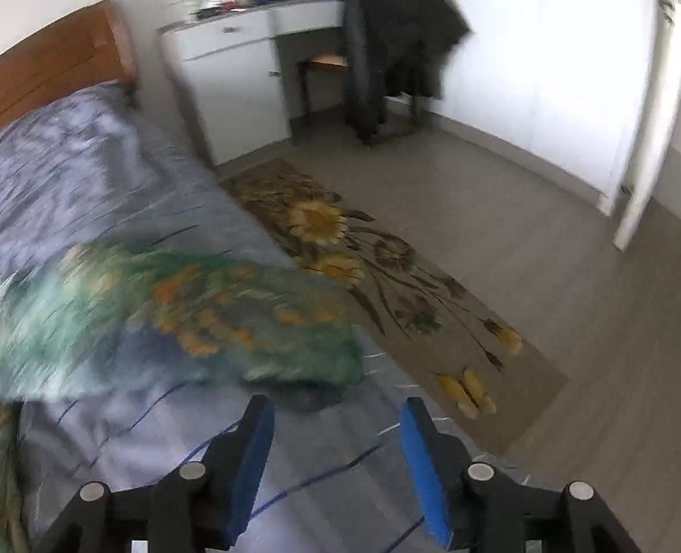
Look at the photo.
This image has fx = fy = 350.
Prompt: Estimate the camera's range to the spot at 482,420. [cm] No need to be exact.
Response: 71 cm.

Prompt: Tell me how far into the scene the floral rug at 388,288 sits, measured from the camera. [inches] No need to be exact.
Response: 40 in.

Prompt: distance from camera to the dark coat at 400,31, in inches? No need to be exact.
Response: 52 in.

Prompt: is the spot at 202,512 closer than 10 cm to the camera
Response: Yes.

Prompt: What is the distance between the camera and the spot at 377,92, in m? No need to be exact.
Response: 1.49 m.

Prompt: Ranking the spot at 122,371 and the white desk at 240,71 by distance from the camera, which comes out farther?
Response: The white desk at 240,71.

